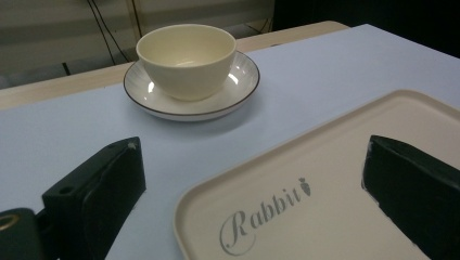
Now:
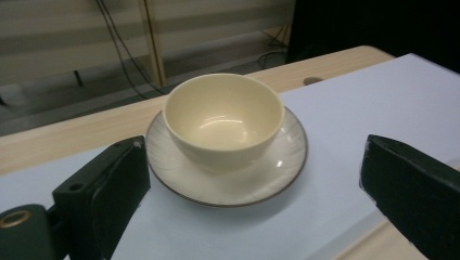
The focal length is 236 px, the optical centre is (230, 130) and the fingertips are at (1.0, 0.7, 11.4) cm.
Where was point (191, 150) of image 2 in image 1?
[161, 75]
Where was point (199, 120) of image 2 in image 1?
[171, 61]
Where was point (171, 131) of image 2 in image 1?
[143, 59]
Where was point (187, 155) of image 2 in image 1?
[158, 83]
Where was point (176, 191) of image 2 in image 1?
[150, 108]
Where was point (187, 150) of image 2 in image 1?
[158, 75]
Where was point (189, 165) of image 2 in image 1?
[163, 99]
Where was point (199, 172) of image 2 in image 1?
[170, 104]
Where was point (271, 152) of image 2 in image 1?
[231, 87]
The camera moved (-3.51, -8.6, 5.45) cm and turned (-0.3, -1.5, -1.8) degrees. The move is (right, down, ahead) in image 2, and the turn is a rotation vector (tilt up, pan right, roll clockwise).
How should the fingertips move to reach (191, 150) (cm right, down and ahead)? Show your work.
Same point in image 1: (161, 75)
Lens distortion: small
With the camera's turn undone = (161, 75) rotated by (0.3, 1.5, 1.8) degrees = (169, 72)
Parallax in y = 72 - 150 = -78 px
Pixels from centre = 72 - 130 = -58 px
Depth = (focal length * move down - pixels from centre * move ahead) / parallax = (236 * (-8.6) - (-58) * 5.45) / (-78) = (-2029.6 - (-316.1)) / (-78) = -1713.5 / (-78) = 22.0 cm
Right of the camera = (x - centre x) * depth / focal length = (191 - 230) * 22.0 / 236 = -3.6 cm
Down from the camera = (y - centre y) * depth / focal length = (150 - 130) * 22.0 / 236 = 1.9 cm
From the fingertips = (right, down, depth) - fingertips = (-3.6, 1.9, 22.0) - (1.0, 0.7, 11.4) = (-4.6, 1.2, 10.6) cm
Between the fingers? no
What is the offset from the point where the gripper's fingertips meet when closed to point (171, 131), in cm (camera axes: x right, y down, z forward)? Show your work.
Same point in image 1: (143, 59)
Lens distortion: small
With the camera's turn undone = (143, 59) rotated by (0.3, 1.5, 1.8) degrees = (152, 56)
Parallax in y = 56 - 131 = -75 px
Pixels from centre = 56 - 130 = -74 px
Depth = (focal length * move down - pixels from centre * move ahead) / parallax = (236 * (-8.6) - (-74) * 5.45) / (-75) = (-2029.6 - (-403.3)) / (-75) = -1626.3 / (-75) = 21.7 cm
Right of the camera = (x - centre x) * depth / focal length = (171 - 230) * 21.7 / 236 = -5.4 cm
Down from the camera = (y - centre y) * depth / focal length = (131 - 130) * 21.7 / 236 = 0.1 cm
From the fingertips = (right, down, depth) - fingertips = (-5.4, 0.1, 21.7) - (1.0, 0.7, 11.4) = (-6.4, -0.6, 10.3) cm
Between the fingers? no
